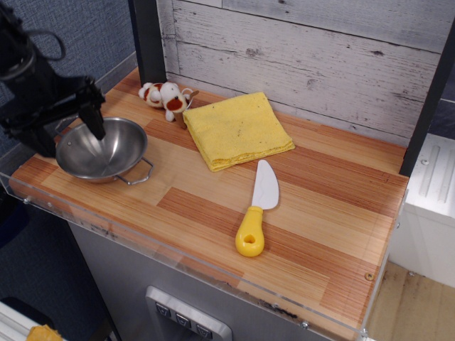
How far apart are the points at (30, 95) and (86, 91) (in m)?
0.05
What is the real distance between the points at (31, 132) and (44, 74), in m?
0.06
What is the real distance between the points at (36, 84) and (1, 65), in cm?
3.1
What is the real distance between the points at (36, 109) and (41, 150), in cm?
5.5
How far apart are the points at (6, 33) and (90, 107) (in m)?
0.10
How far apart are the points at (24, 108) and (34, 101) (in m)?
0.02
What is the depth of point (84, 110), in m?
0.41
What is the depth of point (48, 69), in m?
0.40
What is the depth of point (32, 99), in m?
0.38
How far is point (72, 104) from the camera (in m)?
0.41
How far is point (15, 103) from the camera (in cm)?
40.2
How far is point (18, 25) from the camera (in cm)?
34.3
